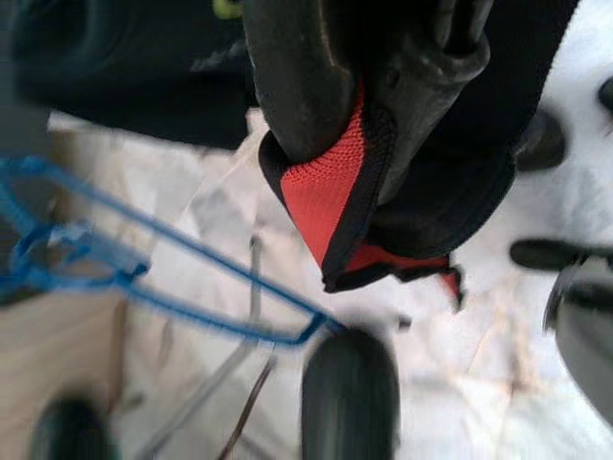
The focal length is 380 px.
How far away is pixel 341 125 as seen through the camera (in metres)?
0.060

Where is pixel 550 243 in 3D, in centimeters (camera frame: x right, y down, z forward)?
(45.6, 1.7, 72.3)

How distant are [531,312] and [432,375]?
272 mm

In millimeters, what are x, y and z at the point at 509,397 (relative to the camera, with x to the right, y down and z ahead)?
(448, 363, 856)

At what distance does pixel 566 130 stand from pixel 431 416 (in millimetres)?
705

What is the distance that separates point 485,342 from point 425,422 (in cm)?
27.6

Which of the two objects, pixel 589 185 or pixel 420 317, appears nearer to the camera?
pixel 589 185

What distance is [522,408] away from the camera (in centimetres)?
85.0

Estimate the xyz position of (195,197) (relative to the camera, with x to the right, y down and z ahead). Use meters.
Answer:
(-0.315, -0.104, 1.081)

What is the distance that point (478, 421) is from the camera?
0.902 m

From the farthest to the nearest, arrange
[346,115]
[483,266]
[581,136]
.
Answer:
[483,266]
[581,136]
[346,115]

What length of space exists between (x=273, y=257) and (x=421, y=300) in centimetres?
39.2

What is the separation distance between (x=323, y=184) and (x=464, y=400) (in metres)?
0.995

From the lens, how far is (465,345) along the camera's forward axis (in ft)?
2.836

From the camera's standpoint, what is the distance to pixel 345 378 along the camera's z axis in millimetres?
112

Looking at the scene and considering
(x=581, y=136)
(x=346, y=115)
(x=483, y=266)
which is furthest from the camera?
(x=483, y=266)

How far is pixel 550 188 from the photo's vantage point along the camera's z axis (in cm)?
71.0

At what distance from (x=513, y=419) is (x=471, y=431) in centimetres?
10.5

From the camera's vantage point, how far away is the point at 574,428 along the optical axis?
0.814 metres

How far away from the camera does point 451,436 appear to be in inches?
37.05

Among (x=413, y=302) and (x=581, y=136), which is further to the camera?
(x=413, y=302)

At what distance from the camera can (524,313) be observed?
79.2 centimetres

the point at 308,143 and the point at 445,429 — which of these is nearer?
the point at 308,143
